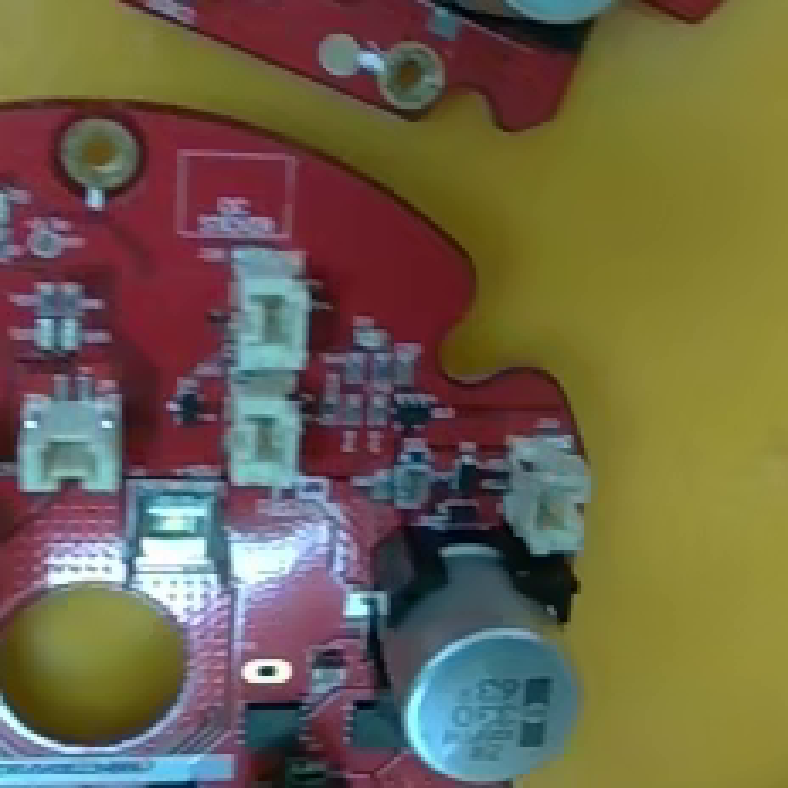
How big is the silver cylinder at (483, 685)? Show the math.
Actual span ≈ 1.9 cm
Endpoints: (445, 561), (511, 775)
Apparent span = √((511 − 445)² + (775 − 561)²) = 224 px
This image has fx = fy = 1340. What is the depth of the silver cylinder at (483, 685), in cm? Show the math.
Distance from the camera = focal length × actual span ÷ apparent span = 1340 × 1.9 ÷ 224 = 11.4 cm
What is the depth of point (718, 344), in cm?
13.7
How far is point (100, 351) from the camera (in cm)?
11.6
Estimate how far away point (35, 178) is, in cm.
11.0
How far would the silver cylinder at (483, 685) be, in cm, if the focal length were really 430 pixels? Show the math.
Distance from the camera = focal length × actual span ÷ apparent span = 430 × 1.9 ÷ 224 = 3.6 cm
